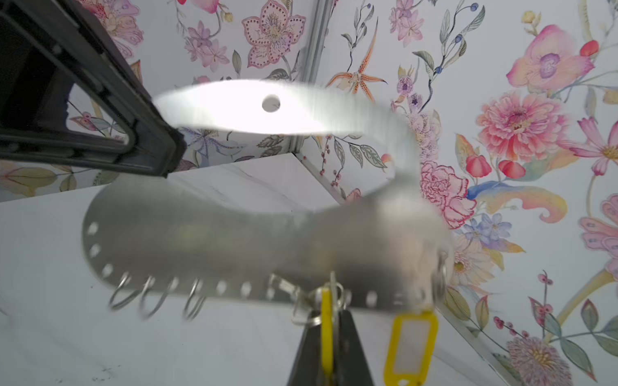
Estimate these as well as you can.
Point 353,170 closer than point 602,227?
no
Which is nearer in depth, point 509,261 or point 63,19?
point 63,19
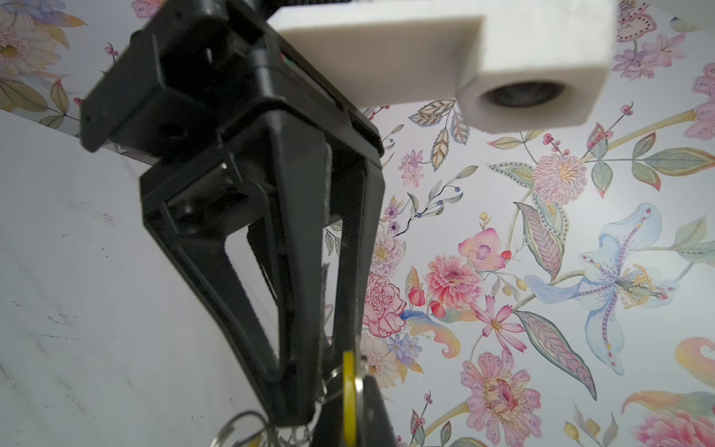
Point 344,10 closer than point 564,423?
yes
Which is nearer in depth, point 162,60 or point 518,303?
point 162,60
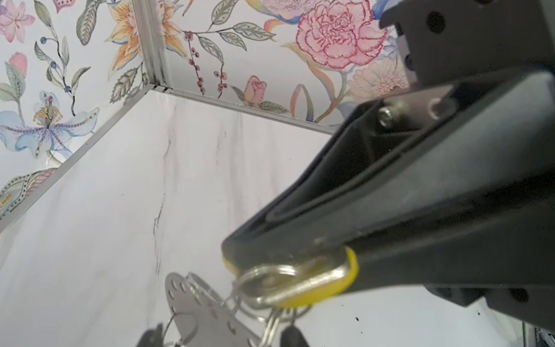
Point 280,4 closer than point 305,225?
no
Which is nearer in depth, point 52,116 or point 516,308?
point 516,308
